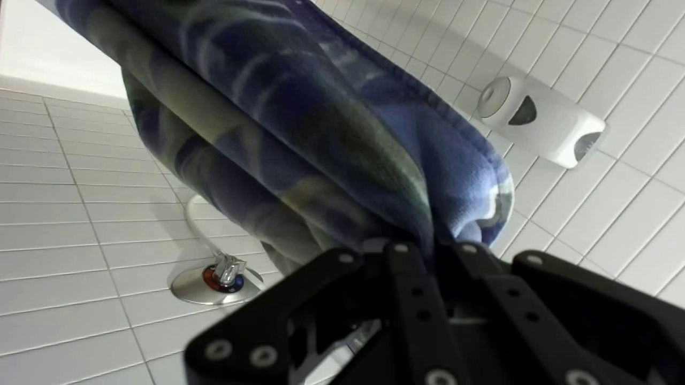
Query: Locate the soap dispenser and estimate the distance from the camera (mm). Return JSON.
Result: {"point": [543, 122], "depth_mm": 908}
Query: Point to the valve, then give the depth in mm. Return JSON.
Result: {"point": [224, 278], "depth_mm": 837}
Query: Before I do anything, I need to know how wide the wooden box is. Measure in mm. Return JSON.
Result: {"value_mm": null}
